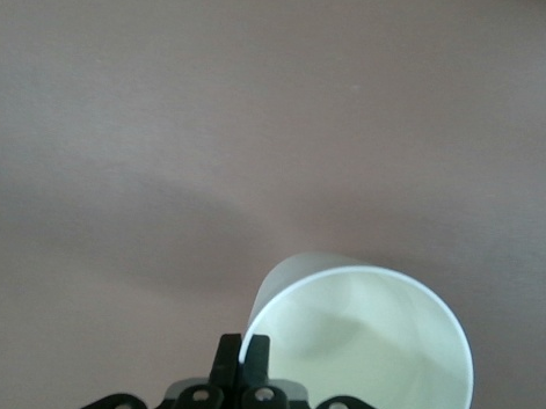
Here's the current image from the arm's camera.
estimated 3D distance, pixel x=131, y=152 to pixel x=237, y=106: 3.1 in
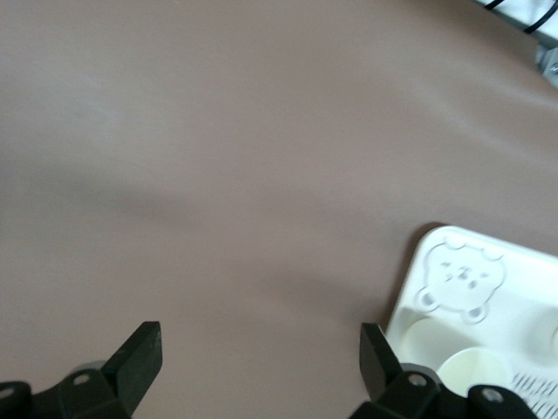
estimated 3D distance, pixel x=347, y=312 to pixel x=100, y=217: 11.0 in
